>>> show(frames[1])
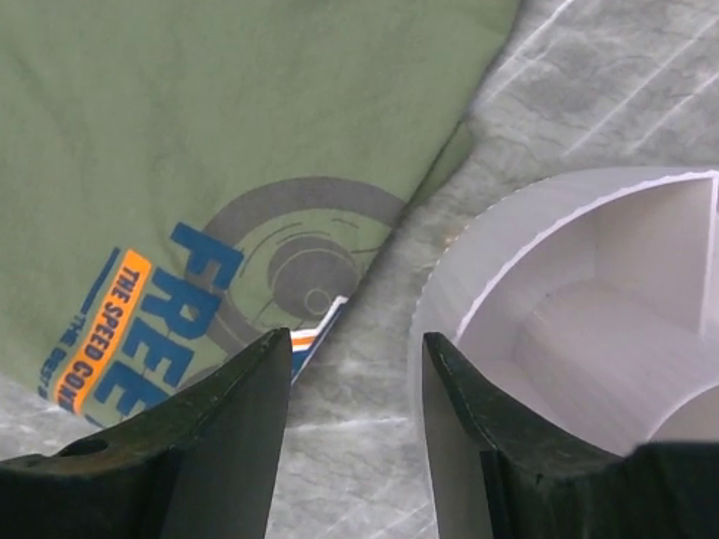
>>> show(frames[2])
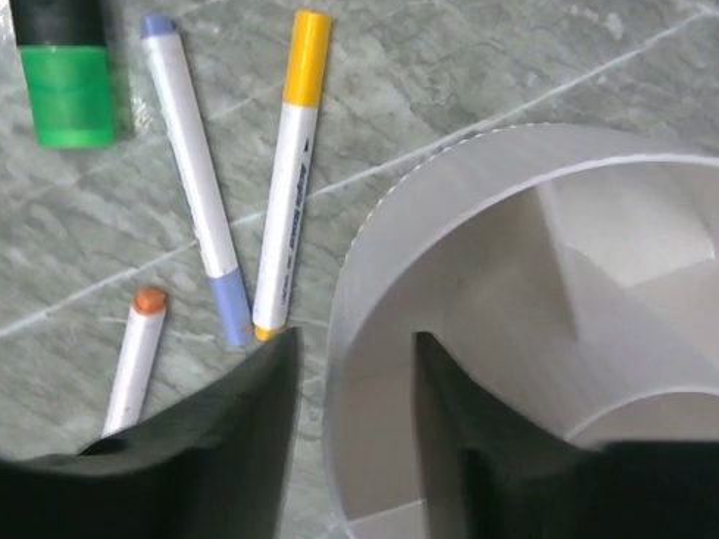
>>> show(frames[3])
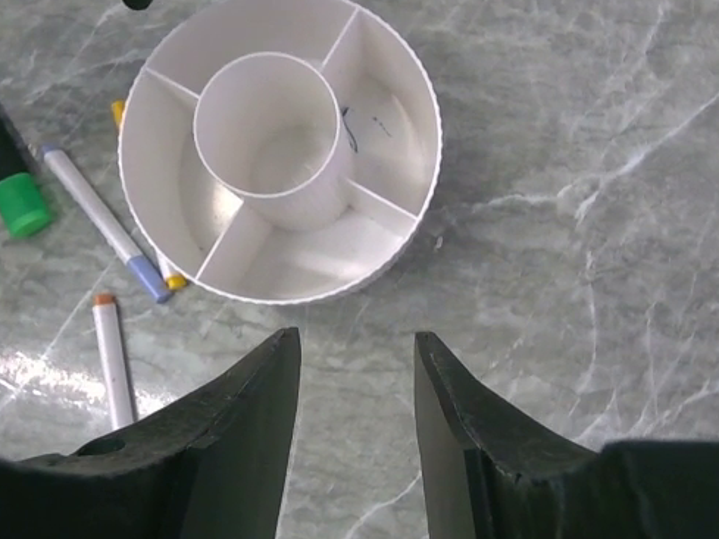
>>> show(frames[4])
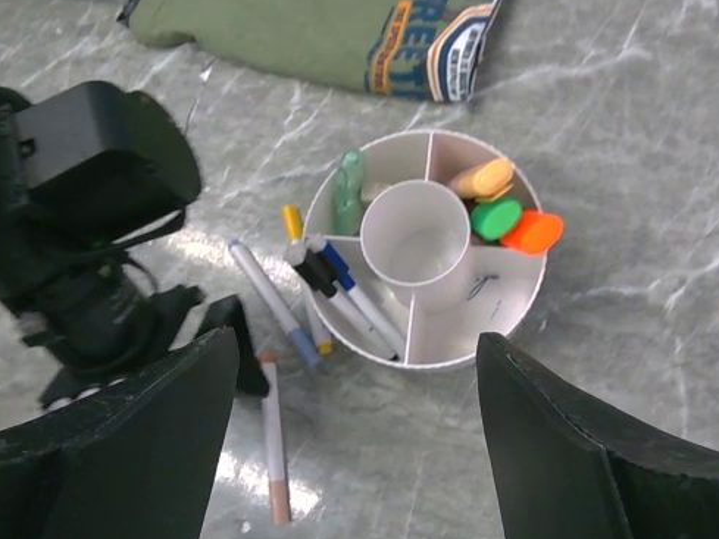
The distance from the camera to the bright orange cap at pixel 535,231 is 30.9 centimetres.
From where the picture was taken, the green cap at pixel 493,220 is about 31.2 centimetres away.
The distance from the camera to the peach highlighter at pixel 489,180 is 30.2 centimetres.
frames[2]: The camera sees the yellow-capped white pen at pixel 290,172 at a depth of 20.9 centimetres.
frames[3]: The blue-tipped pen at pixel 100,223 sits 35.5 centimetres from the camera.
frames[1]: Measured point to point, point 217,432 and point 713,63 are 24.1 centimetres apart.
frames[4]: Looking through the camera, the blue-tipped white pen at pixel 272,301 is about 45.4 centimetres away.
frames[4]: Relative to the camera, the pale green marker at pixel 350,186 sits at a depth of 36.9 centimetres.
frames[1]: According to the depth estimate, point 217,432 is 8.4 centimetres from the camera.
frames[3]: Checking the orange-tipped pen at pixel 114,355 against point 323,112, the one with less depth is point 323,112.
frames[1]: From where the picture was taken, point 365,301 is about 24.6 centimetres away.
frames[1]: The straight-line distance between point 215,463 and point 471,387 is 4.5 centimetres.
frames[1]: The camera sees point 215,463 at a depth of 8.3 centimetres.
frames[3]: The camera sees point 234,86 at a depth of 25.6 centimetres.
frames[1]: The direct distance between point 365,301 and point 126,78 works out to 12.4 centimetres.
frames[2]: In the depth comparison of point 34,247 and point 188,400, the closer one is point 188,400.
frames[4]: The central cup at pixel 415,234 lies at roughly 41.7 centimetres from the camera.
